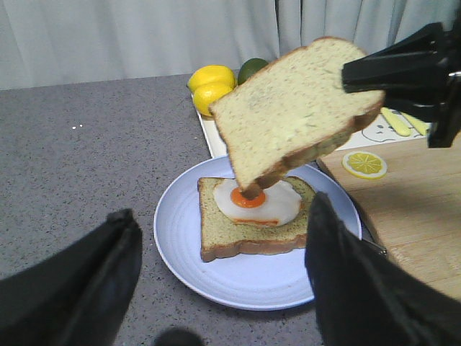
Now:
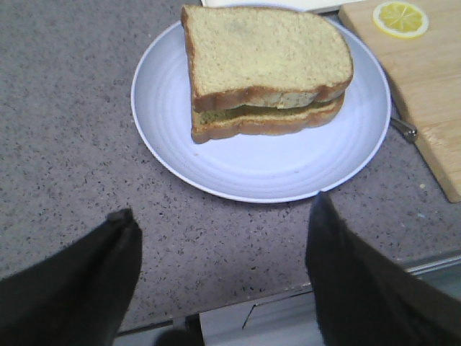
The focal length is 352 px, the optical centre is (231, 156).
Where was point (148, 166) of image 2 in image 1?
[162, 283]
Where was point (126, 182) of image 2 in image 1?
[143, 296]
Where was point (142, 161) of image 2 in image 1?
[158, 278]
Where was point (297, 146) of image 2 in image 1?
[289, 264]
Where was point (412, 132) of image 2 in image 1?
[383, 252]
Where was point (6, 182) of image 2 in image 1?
hidden
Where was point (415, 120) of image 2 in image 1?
[384, 242]
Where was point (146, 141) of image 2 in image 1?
[164, 257]
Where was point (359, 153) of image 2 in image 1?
hidden
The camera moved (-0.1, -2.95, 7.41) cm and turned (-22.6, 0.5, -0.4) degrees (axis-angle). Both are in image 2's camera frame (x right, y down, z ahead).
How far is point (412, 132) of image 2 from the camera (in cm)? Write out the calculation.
In image 1: (383, 252)
Lens distortion: small
Without the rotation = (383, 252) rotated by (22.6, -0.5, 0.4) degrees = (375, 112)
Parallax in x = 375 − 412 = -37 px
Pixels from centre = 375 − 231 = 144 px
Depth = (focal length × move right − pixels from centre × move ahead) ÷ parallax = (352 × (-0.1) − 144 × 7.41) ÷ (-37) = (-35.2 − 1067.04) ÷ (-37) = -1102.24 ÷ (-37) = 29.8 cm
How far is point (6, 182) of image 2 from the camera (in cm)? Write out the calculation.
In image 1: hidden, so can't triangulate
Depth ≈ 29.9 cm
